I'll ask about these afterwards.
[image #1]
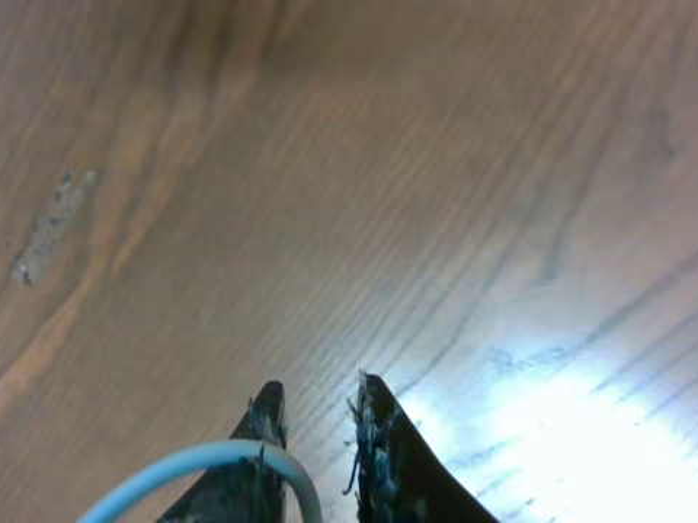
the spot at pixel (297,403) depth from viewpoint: 263 mm
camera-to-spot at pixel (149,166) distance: 246 mm
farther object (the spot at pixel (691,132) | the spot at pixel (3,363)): the spot at pixel (3,363)
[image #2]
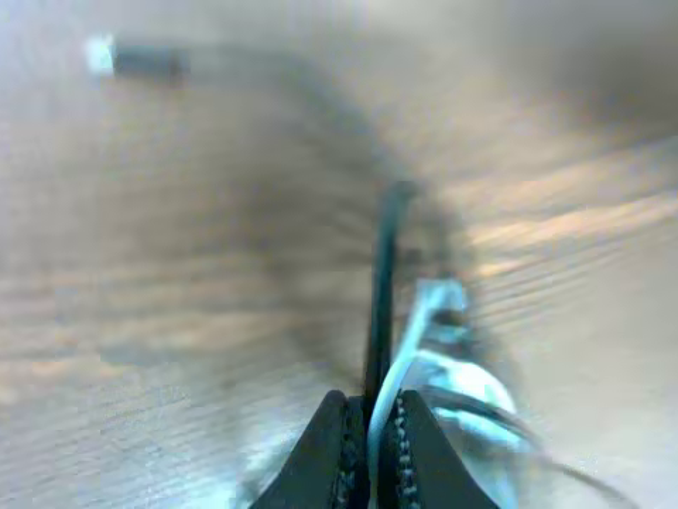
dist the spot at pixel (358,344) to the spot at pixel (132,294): 105 mm
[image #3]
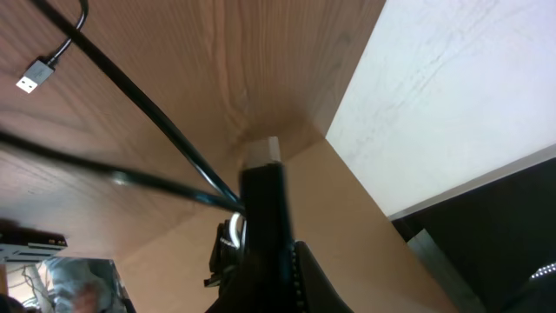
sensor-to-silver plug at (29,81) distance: 269 mm
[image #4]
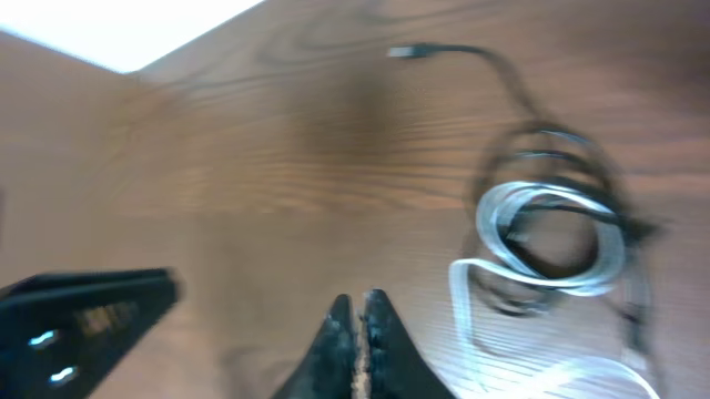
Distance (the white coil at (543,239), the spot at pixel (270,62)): 448 mm
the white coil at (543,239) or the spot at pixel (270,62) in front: the white coil at (543,239)
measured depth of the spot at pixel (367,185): 412 mm
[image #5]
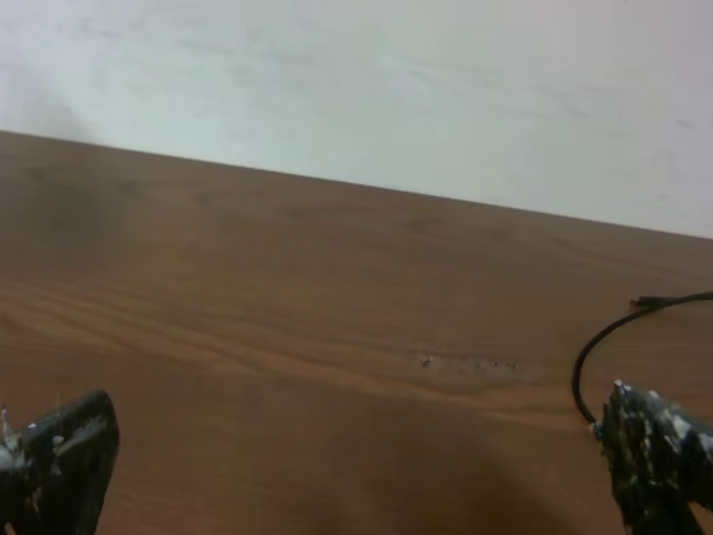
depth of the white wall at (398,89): 549 mm
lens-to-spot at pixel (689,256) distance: 542 mm
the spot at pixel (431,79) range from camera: 538 mm
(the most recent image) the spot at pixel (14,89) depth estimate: 607 mm
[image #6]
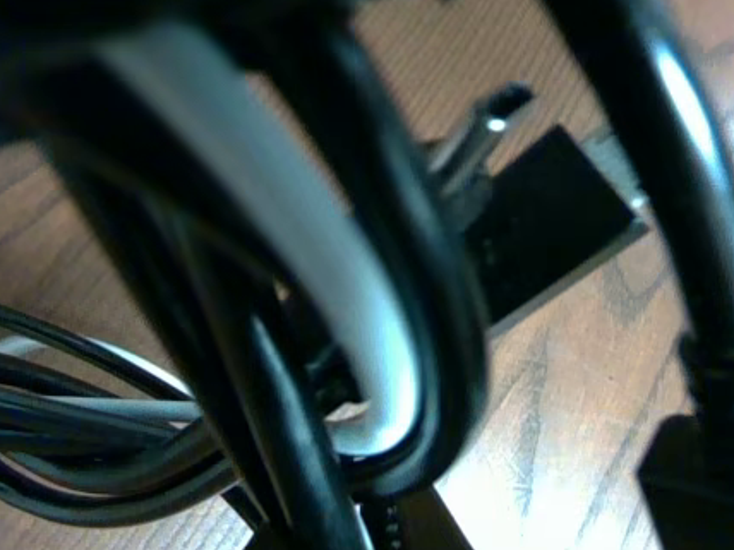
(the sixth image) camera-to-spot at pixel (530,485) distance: 239 mm
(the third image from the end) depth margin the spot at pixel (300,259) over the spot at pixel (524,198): 148 mm
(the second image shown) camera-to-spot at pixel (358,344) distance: 219 mm
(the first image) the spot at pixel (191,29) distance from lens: 234 mm
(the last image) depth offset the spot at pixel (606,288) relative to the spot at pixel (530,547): 42 mm
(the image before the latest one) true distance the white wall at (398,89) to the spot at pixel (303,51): 116 mm
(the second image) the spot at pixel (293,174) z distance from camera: 232 mm
